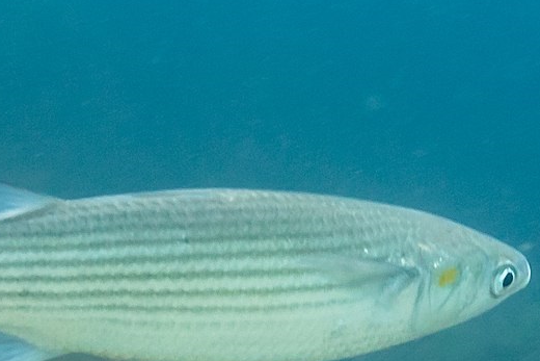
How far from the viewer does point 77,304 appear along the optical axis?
3277 millimetres

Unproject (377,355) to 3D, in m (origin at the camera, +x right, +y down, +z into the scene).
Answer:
(2.23, 3.71, 16.75)

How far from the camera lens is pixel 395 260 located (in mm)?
3625

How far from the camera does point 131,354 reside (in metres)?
3.37

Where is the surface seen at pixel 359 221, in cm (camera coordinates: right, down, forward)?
(40, 19, 368)

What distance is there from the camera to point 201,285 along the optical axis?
11.2 ft

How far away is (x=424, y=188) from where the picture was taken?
3655 cm

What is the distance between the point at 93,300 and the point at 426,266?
152 centimetres

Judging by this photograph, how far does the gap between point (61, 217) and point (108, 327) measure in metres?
0.53

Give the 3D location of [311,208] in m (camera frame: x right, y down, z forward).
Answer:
(0.18, 0.13, 3.65)

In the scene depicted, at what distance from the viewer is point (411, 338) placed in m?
3.87

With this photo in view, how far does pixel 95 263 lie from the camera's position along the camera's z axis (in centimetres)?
331

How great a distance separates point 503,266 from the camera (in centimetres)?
387

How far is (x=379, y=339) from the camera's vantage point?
365 cm
